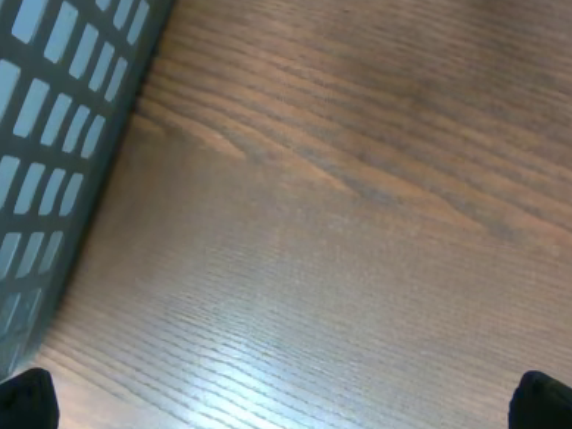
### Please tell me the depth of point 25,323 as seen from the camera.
29.3 cm

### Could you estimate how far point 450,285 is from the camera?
30.1 cm

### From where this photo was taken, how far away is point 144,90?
33.4 cm

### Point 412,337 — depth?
30.1 cm

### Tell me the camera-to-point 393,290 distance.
30.5 cm

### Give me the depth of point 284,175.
31.8 cm

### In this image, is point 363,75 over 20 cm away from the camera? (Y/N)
Y

